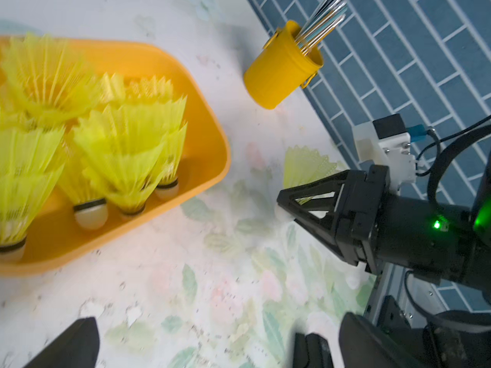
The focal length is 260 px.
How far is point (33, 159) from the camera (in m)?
0.161
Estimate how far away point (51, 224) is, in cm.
21.7
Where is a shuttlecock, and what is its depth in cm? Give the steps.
Location: (53, 82)
Opposite edges: (13, 95), (81, 56)
Apparent size = sqrt((81 - 13)**2 + (95 - 56)**2) = 78 px
Actual size ~ 6.3 cm
Depth = focal length * actual size / apparent size = 260 * 6.3 / 78 = 21.0 cm
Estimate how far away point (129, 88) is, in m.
0.259
